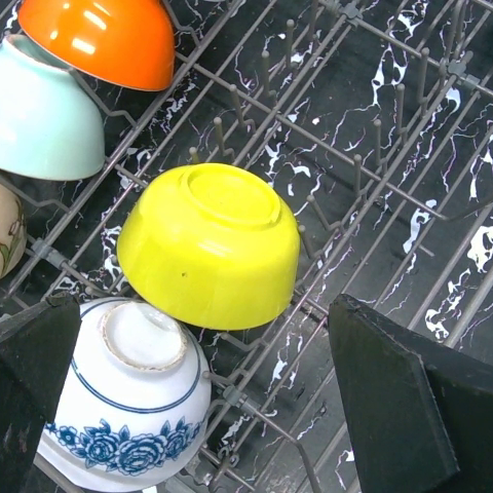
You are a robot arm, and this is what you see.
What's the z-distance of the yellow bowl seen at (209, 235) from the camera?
~22.8 cm.
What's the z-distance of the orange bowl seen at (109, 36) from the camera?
~29.4 cm.
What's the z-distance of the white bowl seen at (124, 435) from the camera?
~21.5 cm.
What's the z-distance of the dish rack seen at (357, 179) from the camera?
~38.1 cm.
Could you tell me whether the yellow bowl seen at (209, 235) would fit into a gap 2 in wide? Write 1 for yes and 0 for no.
0
